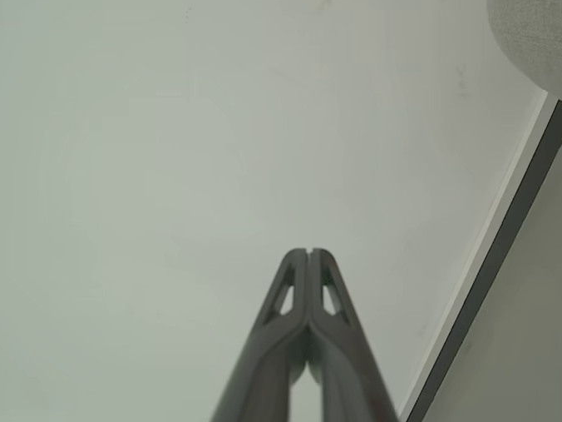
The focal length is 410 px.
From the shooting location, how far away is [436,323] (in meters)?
0.81

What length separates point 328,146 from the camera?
0.64m

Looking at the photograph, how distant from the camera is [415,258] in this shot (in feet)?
2.41

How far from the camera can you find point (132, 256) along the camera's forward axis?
2.391 ft

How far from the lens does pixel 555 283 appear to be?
24.01 inches

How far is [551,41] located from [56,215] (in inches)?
27.81

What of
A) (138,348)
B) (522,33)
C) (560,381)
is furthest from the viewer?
(138,348)

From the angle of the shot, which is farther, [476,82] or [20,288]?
[20,288]

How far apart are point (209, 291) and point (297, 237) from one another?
0.657 ft

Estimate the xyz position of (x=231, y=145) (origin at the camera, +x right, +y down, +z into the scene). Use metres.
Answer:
(-0.075, -0.101, 0.640)

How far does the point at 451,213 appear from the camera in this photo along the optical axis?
694 millimetres

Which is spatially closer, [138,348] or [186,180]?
[186,180]

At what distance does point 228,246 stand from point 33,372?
0.52m

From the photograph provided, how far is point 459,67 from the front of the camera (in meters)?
0.59

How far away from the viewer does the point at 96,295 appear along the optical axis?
0.77 meters

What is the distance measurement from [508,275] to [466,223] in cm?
14.0

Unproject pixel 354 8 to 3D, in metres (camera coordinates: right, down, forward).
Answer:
(0.100, -0.273, 0.554)

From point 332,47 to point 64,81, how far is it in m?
0.38

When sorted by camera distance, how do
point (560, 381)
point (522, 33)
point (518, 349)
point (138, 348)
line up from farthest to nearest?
point (138, 348), point (518, 349), point (560, 381), point (522, 33)

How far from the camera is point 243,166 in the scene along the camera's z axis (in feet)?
2.15

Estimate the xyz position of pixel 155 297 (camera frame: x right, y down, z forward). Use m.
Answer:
(-0.233, 0.162, 0.770)

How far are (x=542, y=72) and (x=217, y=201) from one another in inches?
19.63

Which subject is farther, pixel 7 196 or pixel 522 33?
pixel 7 196
